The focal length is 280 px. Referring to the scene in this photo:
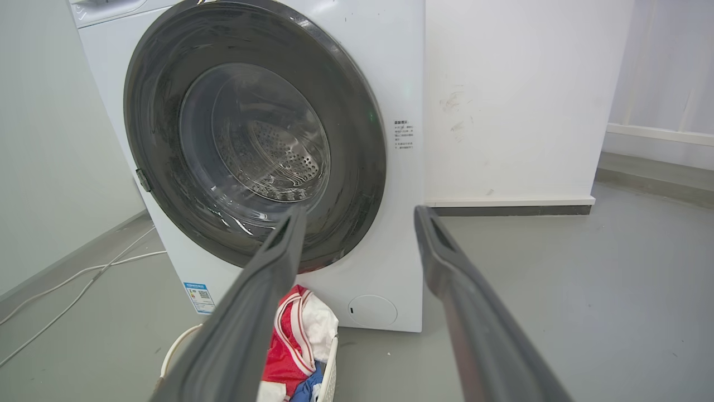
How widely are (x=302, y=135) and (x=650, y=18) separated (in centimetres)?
152.1

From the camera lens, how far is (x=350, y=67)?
14.39 inches

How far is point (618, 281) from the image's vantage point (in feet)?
2.40

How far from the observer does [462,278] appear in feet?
0.25

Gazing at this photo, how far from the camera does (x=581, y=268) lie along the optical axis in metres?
0.80

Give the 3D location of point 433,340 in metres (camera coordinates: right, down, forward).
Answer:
(0.186, 0.341, 0.649)

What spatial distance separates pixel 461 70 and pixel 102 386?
1.32m

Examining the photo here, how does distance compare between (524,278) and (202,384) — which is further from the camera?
(524,278)

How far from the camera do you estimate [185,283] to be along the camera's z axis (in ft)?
2.31

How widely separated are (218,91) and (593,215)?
1.29 meters

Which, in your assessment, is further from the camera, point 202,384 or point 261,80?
point 261,80

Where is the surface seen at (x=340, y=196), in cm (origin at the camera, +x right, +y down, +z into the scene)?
(-2.5, 0.0, 46.9)

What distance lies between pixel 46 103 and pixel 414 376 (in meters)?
1.48

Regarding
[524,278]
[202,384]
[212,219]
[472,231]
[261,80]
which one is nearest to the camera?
[202,384]

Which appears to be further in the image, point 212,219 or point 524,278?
point 524,278

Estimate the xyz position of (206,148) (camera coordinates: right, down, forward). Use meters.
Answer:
(-0.310, -0.100, 0.570)

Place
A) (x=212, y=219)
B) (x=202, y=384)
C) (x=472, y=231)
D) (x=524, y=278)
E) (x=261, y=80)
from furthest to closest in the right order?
(x=472, y=231), (x=524, y=278), (x=212, y=219), (x=261, y=80), (x=202, y=384)

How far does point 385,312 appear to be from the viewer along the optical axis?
627 mm

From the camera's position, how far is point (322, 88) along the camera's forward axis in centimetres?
39.7

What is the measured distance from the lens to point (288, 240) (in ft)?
0.30

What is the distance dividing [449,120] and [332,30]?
69.3 centimetres

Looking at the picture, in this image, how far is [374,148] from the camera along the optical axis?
15.96 inches

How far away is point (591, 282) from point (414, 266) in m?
0.58
